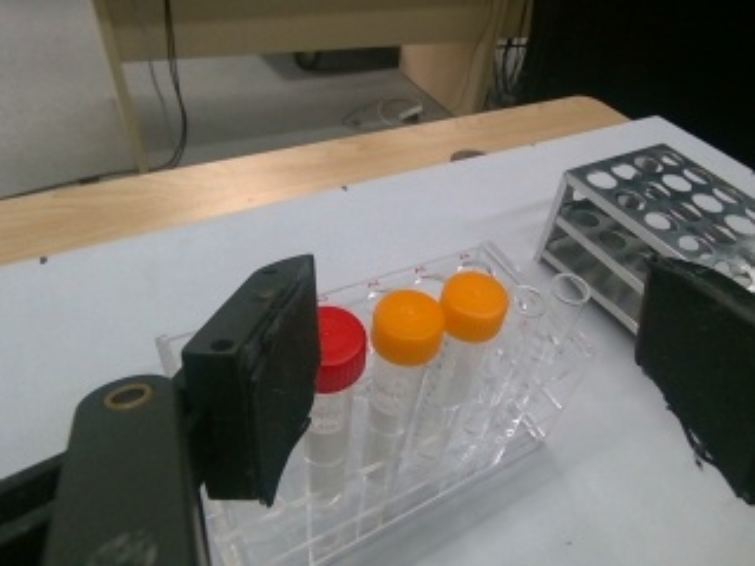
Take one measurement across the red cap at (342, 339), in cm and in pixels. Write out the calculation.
Real span ≈ 2.1 cm
Opposite edges: (341, 391), (343, 310)
Apparent span = √((343 − 341)² + (391 − 310)²) = 81 px
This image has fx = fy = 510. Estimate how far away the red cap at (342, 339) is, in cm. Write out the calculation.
Distance = focal length × real span ÷ apparent span = 510 × 2.1 ÷ 81 = 13.2 cm
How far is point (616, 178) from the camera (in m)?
0.32
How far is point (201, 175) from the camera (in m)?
0.42
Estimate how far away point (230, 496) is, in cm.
7.1
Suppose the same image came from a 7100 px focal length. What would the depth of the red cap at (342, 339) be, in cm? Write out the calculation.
Distance = focal length × real span ÷ apparent span = 7100 × 2.1 ÷ 81 = 184.1 cm
